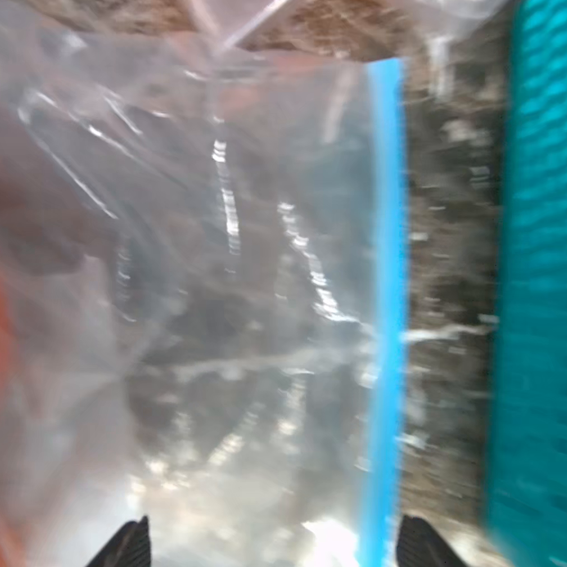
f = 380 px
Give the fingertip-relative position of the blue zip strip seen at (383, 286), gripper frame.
Right by 2.2 inches, up by 0.8 inches, forward by 4.2 inches
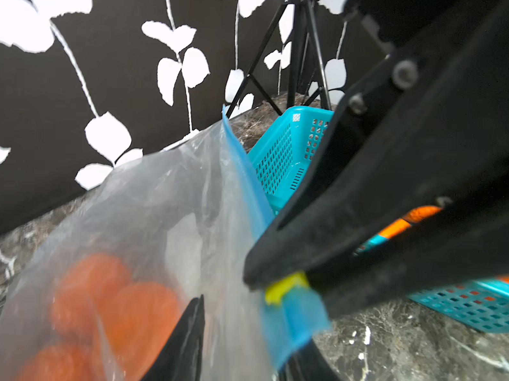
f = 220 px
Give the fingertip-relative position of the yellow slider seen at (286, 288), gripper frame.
Right by 0.5 inches, up by 1.7 inches, back by 1.0 inches
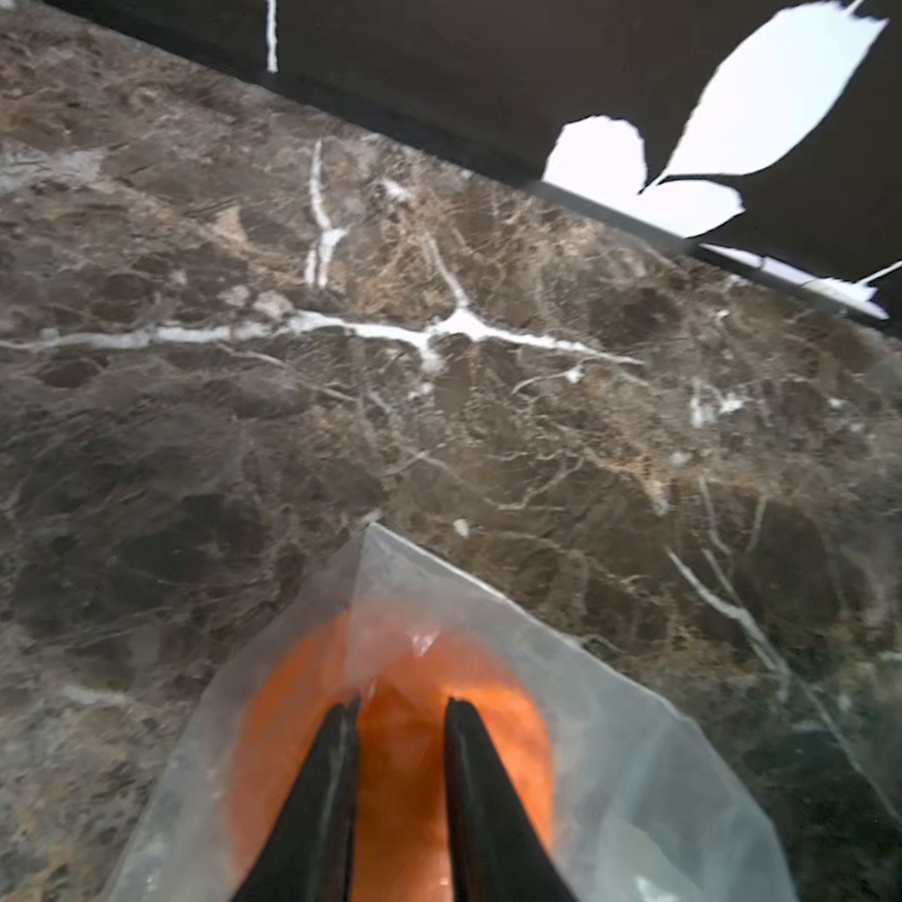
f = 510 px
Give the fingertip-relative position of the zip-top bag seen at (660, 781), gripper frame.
Right by 4.0 inches, down by 4.3 inches, forward by 2.1 inches
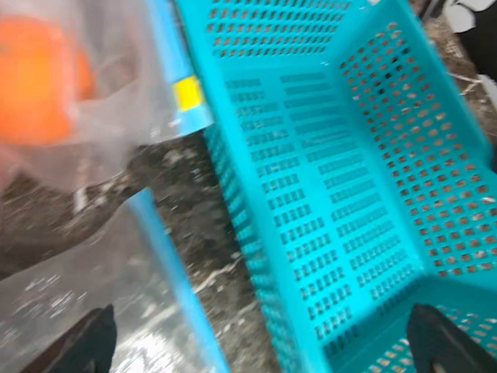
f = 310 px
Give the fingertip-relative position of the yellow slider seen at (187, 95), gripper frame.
Left by 1.3 inches, up by 1.7 inches, forward by 3.1 inches
